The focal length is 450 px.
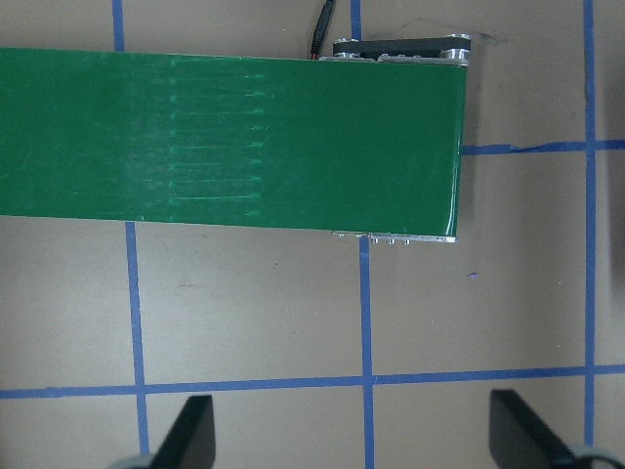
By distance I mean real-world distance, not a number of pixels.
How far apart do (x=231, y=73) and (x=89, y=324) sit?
31.0 centimetres

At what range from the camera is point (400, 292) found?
0.49m

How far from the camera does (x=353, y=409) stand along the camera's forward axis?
1.645 ft

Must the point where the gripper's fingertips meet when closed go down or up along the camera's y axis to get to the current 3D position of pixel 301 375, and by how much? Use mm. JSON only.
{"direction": "down", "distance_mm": 99}

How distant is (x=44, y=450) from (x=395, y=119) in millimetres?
520

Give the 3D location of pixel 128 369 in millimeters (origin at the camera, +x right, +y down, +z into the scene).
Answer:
(-209, 152, 495)

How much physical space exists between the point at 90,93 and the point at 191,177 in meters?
0.12

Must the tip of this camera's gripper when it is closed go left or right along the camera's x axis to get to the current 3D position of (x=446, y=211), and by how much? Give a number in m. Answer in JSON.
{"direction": "right", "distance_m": 0.105}

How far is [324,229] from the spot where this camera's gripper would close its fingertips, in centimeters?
25.5

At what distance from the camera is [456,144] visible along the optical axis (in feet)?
1.33

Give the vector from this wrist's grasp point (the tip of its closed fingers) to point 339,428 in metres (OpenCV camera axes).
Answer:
(0.013, 0.160, 0.343)

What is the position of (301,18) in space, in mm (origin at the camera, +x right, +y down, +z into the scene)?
(-18, -221, 467)

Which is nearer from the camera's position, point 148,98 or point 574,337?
point 148,98

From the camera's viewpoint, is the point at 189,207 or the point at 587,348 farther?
the point at 587,348

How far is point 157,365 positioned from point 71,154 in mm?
239

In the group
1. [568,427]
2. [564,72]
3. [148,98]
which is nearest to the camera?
[148,98]

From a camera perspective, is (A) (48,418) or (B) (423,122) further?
(A) (48,418)

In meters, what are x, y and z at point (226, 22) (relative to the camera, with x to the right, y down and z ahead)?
(-0.096, -0.216, 0.466)

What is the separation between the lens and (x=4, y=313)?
1.600ft

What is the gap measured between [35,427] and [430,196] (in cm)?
49.4

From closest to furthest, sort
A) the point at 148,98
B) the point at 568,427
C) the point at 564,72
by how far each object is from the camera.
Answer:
the point at 148,98, the point at 564,72, the point at 568,427

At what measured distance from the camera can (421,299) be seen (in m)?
0.49

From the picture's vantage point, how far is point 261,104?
402mm

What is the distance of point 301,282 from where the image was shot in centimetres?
48.9

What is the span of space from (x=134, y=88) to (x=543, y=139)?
0.41 m

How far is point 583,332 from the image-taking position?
1.632 ft

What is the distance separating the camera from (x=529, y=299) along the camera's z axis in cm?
49.4
